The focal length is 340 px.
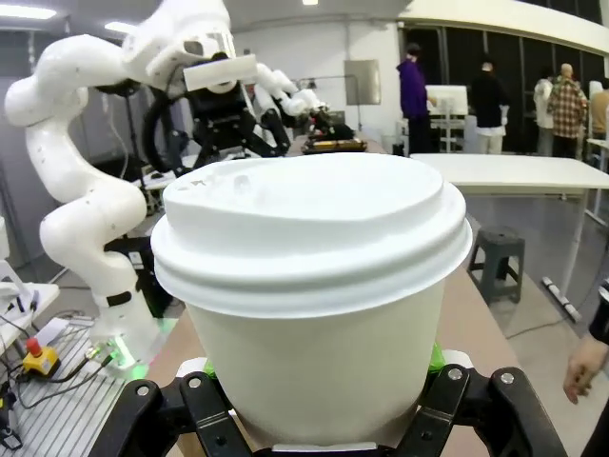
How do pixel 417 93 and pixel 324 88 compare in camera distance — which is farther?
pixel 324 88

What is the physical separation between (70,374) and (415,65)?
430.5cm

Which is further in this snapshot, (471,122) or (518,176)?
(471,122)

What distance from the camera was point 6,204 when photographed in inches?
100.85

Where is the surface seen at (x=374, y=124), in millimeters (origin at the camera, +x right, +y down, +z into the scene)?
(1289, -2057, 6120)

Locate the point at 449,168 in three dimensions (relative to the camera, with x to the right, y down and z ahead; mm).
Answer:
(716, -333, 1593)

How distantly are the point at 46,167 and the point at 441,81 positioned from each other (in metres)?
6.479

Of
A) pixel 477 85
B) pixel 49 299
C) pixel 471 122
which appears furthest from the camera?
pixel 471 122

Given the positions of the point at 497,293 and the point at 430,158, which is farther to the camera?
the point at 497,293

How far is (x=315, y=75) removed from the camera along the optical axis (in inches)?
229.47

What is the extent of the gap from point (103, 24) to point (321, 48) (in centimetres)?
375.5

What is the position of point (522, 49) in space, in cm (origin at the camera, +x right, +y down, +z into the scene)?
(425.1, -363.1, 508.8)

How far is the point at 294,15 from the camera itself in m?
5.049

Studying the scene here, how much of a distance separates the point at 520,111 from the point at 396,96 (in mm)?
2576

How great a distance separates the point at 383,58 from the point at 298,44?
5.159 feet

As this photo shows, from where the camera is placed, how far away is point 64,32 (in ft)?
9.097

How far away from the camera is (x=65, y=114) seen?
607 mm

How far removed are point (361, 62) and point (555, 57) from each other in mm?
4145

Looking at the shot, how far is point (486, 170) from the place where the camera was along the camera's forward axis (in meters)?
1.497

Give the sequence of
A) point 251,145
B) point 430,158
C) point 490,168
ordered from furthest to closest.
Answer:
1. point 430,158
2. point 490,168
3. point 251,145

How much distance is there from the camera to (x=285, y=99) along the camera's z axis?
214.6cm

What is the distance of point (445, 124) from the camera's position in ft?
14.980

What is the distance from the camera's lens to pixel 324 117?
83.74 inches
